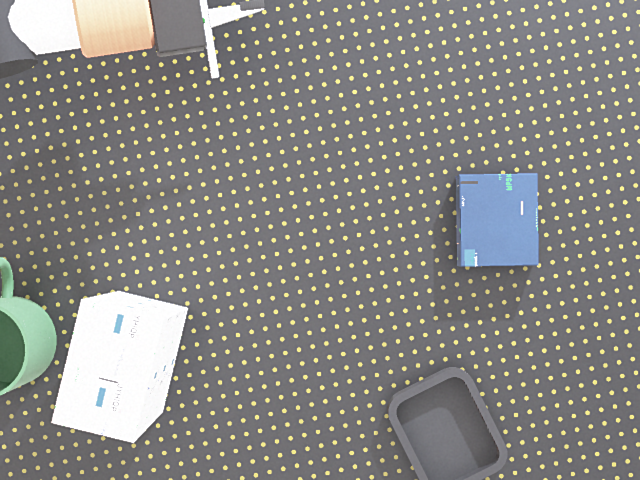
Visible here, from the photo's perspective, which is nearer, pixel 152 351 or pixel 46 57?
pixel 152 351

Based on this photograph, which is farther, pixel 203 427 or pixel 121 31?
pixel 203 427

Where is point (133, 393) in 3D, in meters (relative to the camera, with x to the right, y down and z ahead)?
(-0.145, 0.119, 0.962)

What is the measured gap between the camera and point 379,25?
1.143 m

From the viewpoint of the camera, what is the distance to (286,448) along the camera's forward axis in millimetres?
1141

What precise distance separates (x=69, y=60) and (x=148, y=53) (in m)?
0.073

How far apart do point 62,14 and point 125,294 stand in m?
0.266

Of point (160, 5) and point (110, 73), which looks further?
point (110, 73)

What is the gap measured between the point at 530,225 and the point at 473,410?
0.178 m

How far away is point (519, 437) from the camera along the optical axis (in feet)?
3.745

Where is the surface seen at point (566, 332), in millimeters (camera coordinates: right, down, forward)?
(227, 85, 1142)

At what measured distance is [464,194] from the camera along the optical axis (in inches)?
43.78

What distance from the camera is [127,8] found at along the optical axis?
3.249ft

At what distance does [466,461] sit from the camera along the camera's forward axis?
3.734ft

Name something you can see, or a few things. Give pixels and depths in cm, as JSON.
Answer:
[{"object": "tray", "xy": [447, 428], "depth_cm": 113.8}]

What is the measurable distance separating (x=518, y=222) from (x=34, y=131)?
0.450 metres

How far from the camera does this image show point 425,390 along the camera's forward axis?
1.139 meters

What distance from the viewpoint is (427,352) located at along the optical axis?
3.746 ft
